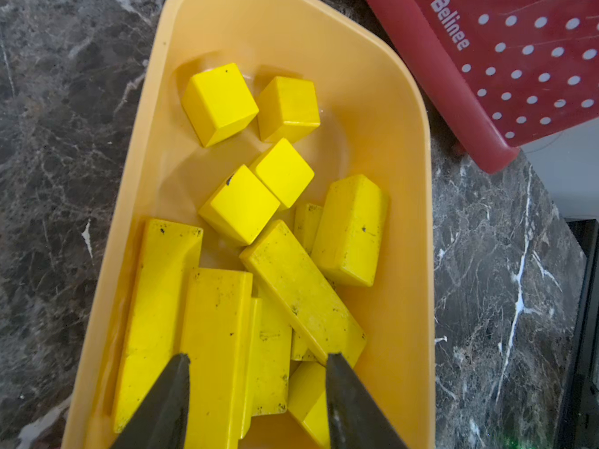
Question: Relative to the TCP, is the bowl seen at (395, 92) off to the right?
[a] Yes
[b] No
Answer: [a] Yes

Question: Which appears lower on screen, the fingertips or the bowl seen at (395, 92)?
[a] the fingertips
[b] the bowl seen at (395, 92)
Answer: [a] the fingertips

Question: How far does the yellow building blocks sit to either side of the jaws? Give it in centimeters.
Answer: left by 0.8 centimetres

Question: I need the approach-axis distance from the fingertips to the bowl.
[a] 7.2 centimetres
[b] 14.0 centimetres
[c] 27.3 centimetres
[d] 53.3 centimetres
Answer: [b] 14.0 centimetres

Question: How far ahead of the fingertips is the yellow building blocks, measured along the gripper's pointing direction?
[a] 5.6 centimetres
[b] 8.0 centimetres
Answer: [b] 8.0 centimetres

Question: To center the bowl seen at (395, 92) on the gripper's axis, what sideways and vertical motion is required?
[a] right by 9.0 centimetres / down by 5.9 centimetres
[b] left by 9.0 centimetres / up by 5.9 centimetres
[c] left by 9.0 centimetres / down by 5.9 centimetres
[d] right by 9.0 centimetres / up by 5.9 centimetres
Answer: [d] right by 9.0 centimetres / up by 5.9 centimetres

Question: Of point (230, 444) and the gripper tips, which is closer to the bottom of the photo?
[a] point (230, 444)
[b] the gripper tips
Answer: [a] point (230, 444)

